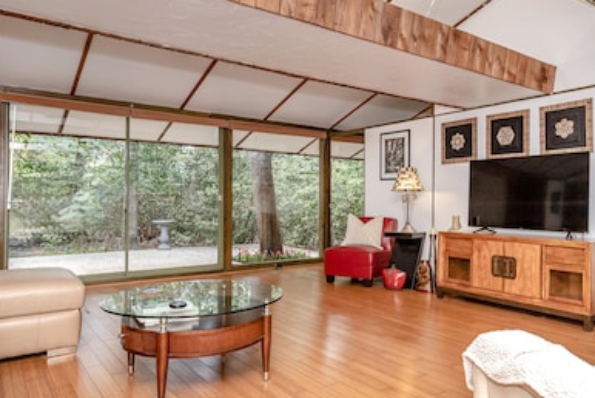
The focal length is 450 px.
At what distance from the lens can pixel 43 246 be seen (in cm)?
556

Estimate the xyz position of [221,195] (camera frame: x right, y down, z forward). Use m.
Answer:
(-1.08, -0.06, 6.62)

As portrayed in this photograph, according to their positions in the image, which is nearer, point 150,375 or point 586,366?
point 586,366

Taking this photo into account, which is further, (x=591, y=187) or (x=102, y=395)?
(x=591, y=187)

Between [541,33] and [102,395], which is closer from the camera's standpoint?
[102,395]

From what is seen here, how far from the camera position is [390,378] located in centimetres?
265

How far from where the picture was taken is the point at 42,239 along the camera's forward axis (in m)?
5.55

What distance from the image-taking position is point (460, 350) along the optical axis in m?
3.10

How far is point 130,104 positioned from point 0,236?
208 centimetres

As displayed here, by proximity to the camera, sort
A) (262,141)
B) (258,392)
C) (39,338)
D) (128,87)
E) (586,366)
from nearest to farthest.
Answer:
(586,366)
(258,392)
(39,338)
(128,87)
(262,141)

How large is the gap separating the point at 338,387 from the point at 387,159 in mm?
4437

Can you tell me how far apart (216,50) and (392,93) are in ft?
6.31

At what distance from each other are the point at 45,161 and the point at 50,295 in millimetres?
3063

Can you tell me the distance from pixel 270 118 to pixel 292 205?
1.47 m

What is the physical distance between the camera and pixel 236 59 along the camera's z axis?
3678mm

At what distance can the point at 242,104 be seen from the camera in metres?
6.32

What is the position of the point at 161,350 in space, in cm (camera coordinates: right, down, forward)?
(-68, 77, 236)

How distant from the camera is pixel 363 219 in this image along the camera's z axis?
6.15m

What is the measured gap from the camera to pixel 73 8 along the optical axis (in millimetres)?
2785

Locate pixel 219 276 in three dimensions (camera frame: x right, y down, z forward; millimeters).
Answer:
(-1031, 1053, 6245)

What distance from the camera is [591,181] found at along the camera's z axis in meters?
4.12

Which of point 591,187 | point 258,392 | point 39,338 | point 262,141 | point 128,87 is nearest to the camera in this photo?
point 258,392

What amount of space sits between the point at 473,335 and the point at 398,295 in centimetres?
158
